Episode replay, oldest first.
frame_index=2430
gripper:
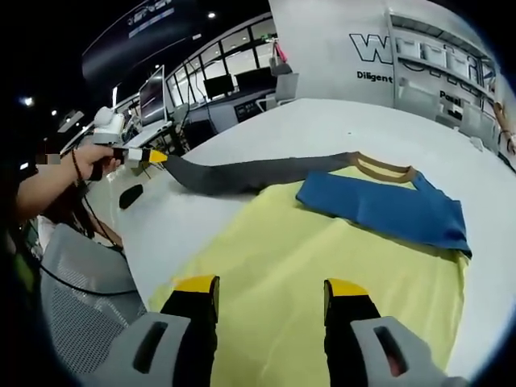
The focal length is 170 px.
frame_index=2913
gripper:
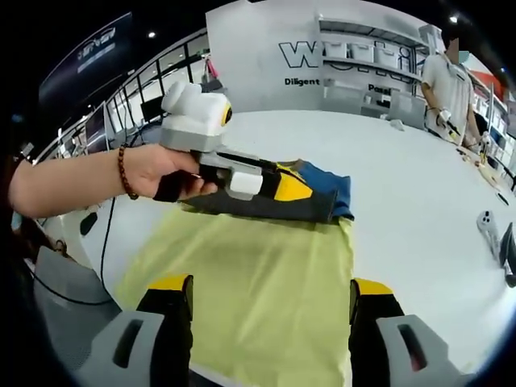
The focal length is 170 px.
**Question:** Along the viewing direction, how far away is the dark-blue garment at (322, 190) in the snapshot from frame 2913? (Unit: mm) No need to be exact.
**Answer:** 315 millimetres

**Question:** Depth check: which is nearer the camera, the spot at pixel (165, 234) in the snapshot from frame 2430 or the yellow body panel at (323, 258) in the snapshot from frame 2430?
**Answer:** The yellow body panel at (323, 258) in the snapshot from frame 2430

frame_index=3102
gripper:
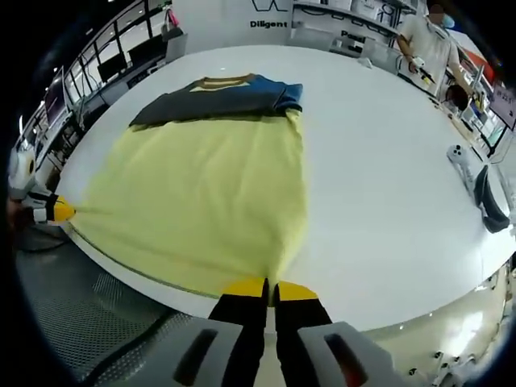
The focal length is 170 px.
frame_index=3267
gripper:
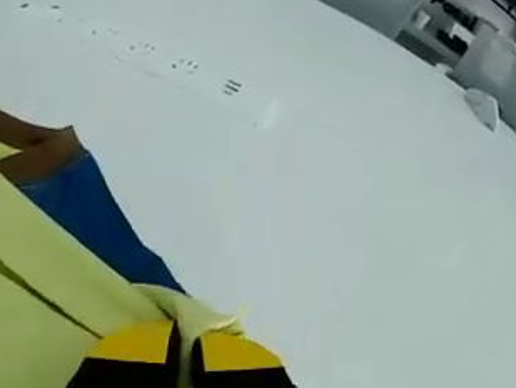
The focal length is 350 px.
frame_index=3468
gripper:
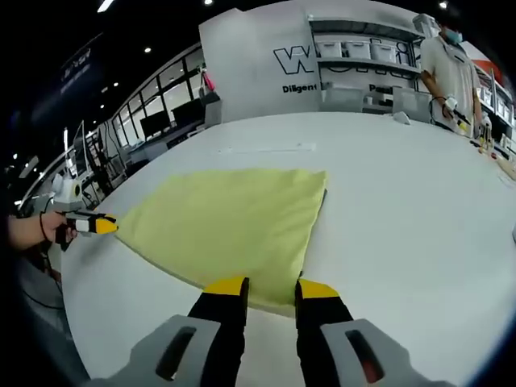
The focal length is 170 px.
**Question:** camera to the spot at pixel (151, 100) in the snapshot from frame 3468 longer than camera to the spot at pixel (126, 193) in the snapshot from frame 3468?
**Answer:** Yes

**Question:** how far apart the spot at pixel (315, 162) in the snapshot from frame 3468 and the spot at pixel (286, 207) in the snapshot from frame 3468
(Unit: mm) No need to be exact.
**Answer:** 144 millimetres

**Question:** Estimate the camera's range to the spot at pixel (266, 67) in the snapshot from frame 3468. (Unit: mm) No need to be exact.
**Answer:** 1969 millimetres

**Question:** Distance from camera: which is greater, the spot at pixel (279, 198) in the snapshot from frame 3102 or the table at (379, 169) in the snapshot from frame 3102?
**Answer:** The table at (379, 169) in the snapshot from frame 3102

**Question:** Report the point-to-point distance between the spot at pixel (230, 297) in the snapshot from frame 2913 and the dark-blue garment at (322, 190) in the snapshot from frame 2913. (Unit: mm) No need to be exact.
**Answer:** 245 millimetres

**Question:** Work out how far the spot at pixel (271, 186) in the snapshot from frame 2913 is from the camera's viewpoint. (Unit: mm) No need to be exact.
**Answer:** 180 millimetres

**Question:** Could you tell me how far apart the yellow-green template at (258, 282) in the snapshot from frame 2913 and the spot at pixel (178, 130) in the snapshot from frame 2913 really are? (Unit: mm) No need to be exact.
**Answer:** 199 millimetres

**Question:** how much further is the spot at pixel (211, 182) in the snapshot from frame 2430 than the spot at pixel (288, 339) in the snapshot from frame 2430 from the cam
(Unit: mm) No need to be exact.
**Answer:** 220 millimetres

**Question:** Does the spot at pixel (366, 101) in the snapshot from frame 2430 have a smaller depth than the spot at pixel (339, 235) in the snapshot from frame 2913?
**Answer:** No

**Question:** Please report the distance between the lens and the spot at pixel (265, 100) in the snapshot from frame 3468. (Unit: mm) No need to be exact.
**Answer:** 2303 millimetres

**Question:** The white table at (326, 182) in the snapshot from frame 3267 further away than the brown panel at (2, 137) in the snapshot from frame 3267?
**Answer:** Yes

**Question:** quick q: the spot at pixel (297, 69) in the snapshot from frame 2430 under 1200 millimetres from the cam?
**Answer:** No

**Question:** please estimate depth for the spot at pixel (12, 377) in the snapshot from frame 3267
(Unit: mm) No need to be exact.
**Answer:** 88 millimetres

